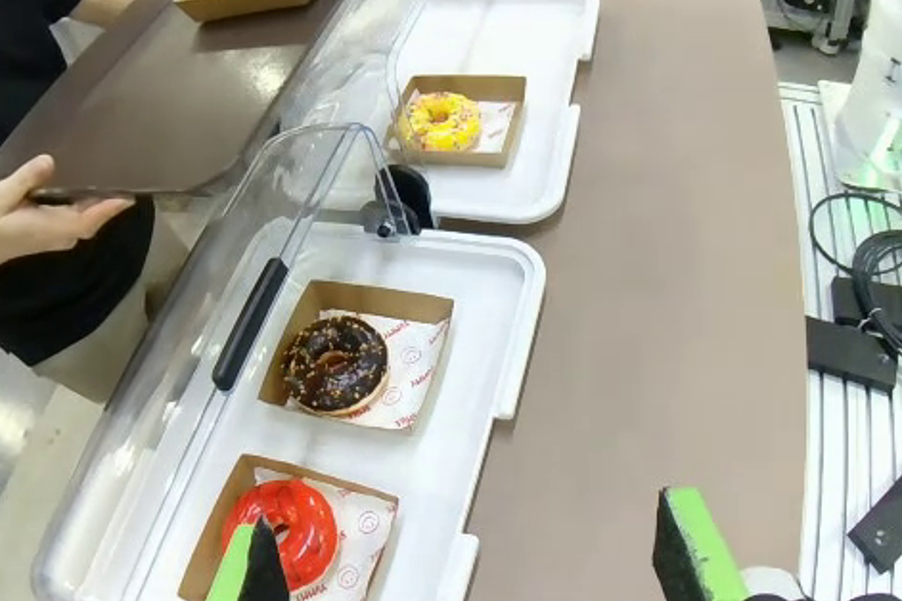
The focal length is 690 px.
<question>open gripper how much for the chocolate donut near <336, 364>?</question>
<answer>8.8cm</answer>
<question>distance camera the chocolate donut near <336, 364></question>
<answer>58.6cm</answer>
